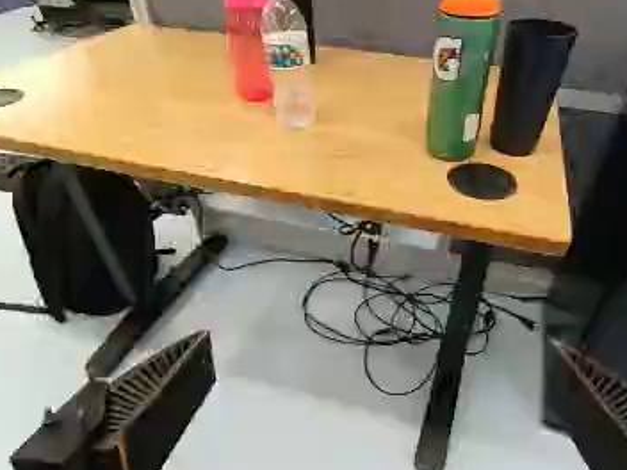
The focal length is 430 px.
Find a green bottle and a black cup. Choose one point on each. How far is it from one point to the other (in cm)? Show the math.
Green bottle: at (462, 48), depth ≈ 49.9 cm
Black cup: at (537, 43), depth ≈ 49.8 cm
Gap across the image ≈ 8.8 cm
Depth gap = 49.9 - 49.8 = 0.1 cm
Straight-line distance = √(gap across the image² + depth gap²) = √(8.8² + 0.1²) = 8.8 cm
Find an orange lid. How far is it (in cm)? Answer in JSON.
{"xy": [471, 2], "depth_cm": 47.4}
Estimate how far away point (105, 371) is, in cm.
107.2
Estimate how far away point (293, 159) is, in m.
0.599
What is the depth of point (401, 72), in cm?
86.9
